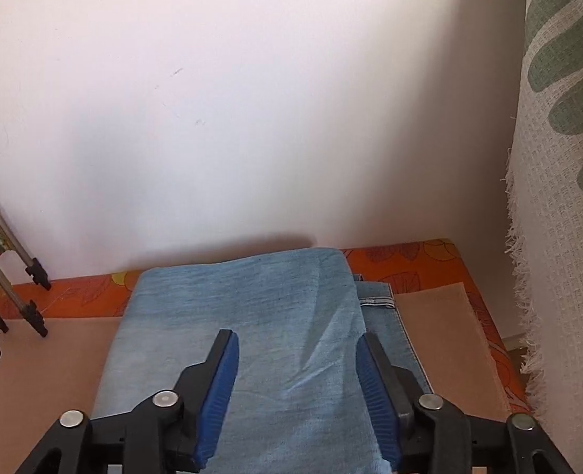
how much farther is pixel (447, 383) compared to pixel (328, 460)
Use m.
0.078

How far does pixel (73, 322) lie from the point of view of this shot? Use m.
0.348

Straight-line distance, pixel (447, 383) to pixel (169, 107)? Use m.
0.365

Is pixel (169, 107) out past 0.1 meters from the camera? (Y/N)
Y.

How far from the camera would you say pixel (287, 56) is? Use m.
0.259

Along the viewing direction, how far away is pixel (518, 170)? Use m.
0.267

What's the distance to pixel (534, 178) from the camera position? Use m.
0.242

